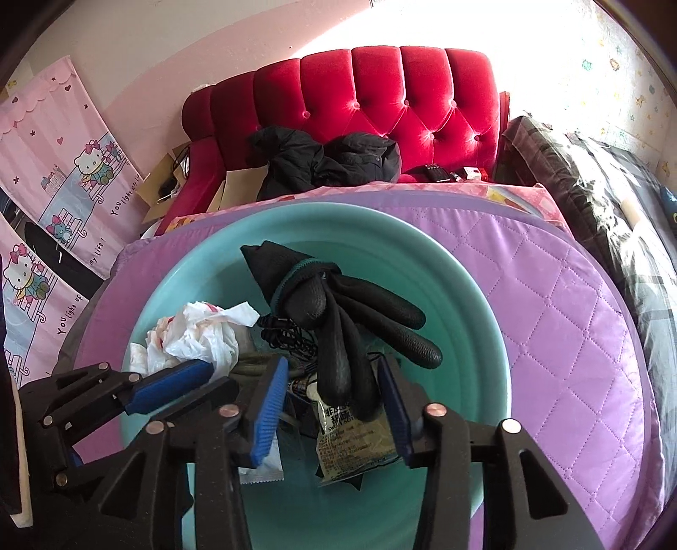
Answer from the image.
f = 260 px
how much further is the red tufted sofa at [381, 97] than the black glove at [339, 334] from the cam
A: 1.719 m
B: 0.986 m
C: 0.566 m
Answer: C: 0.566 m
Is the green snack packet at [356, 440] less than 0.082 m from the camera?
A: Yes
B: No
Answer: B: No
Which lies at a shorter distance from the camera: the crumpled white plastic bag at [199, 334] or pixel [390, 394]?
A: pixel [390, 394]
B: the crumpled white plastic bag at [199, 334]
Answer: A: pixel [390, 394]
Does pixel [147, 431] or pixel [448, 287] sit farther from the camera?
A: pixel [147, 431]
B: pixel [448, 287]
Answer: B: pixel [448, 287]
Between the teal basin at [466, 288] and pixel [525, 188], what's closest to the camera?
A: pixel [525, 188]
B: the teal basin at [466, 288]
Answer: B: the teal basin at [466, 288]
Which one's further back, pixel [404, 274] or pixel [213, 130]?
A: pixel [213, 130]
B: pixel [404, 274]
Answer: A: pixel [213, 130]
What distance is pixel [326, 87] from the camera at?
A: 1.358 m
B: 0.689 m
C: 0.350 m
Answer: B: 0.689 m
